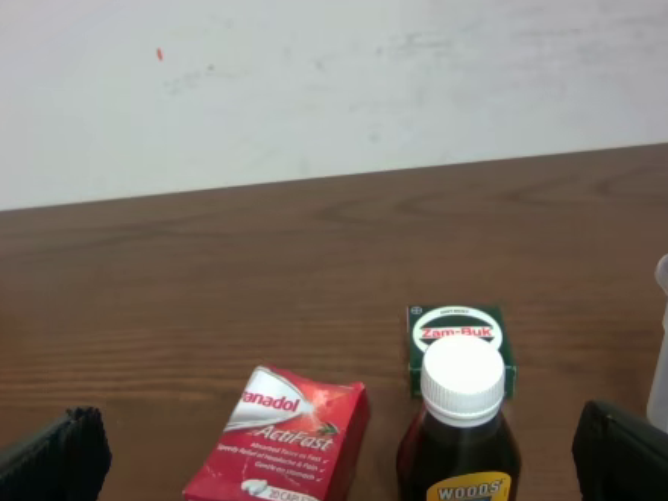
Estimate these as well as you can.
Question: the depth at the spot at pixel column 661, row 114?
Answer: 56.9 centimeters.

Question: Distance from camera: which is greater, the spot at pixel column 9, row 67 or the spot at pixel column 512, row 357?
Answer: The spot at pixel column 9, row 67.

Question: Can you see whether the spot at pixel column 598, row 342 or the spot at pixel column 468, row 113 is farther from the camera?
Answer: The spot at pixel column 468, row 113.

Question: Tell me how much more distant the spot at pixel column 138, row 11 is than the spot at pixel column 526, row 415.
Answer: 22.9 centimeters.

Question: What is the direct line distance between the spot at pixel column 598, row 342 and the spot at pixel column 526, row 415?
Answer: 8.6 centimeters.

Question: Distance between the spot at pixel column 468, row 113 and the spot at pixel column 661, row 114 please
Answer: 22.2 centimeters.

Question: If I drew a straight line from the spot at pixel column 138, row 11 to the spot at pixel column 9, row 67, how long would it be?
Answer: 17.0 centimeters.

